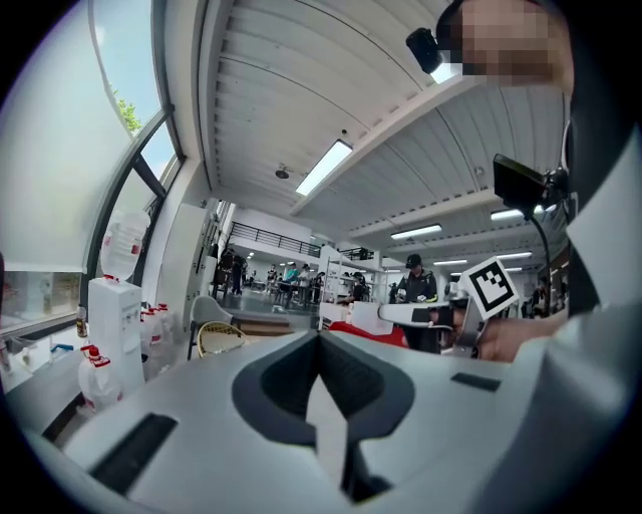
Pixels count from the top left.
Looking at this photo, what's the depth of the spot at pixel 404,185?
2.14 metres
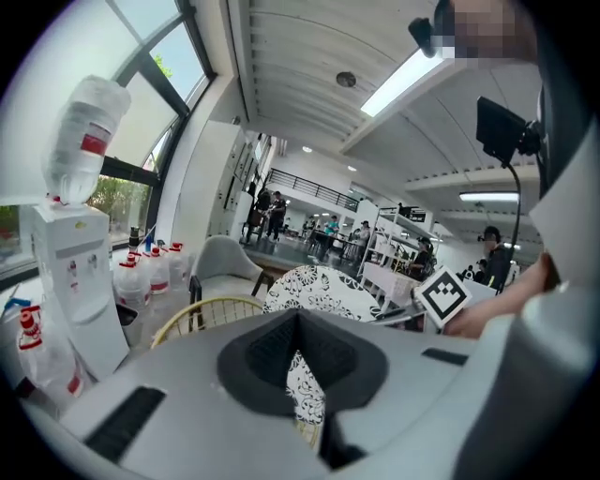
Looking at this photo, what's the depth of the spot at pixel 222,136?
1.15 metres
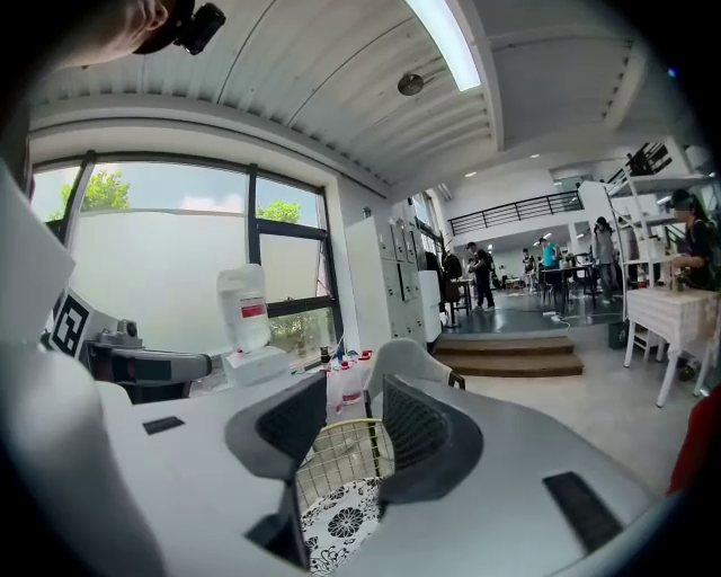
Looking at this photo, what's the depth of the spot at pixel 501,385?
1.26 metres
